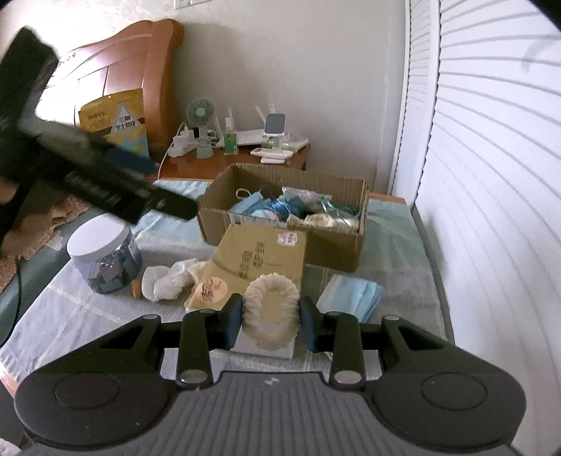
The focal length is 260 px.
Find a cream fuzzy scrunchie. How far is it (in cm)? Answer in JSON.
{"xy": [273, 282], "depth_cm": 14.5}
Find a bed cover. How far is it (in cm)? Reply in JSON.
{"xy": [69, 315], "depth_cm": 27.0}
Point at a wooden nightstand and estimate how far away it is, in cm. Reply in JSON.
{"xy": [188, 167], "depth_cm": 79.4}
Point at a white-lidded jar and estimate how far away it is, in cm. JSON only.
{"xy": [102, 247], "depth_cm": 27.2}
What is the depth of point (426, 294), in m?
0.275
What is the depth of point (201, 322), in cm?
8.6
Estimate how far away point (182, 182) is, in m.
0.558
